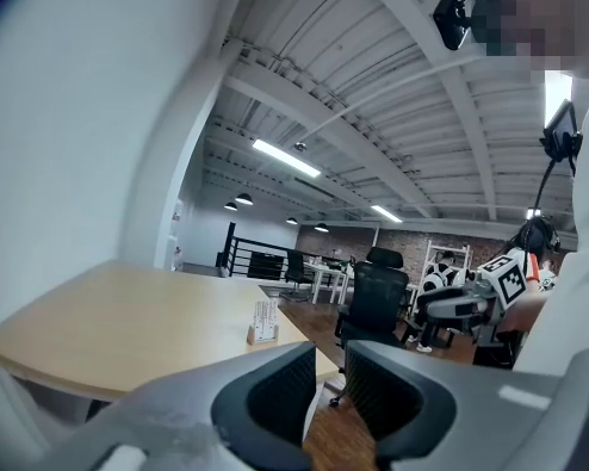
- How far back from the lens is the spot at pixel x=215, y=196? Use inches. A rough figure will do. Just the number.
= 197
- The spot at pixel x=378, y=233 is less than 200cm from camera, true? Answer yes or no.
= no
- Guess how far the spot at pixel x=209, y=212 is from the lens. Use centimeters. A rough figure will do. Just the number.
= 495
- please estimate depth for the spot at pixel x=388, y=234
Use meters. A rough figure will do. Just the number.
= 4.63
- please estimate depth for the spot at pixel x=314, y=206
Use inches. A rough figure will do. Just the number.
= 208
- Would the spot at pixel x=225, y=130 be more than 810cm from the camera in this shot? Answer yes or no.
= no
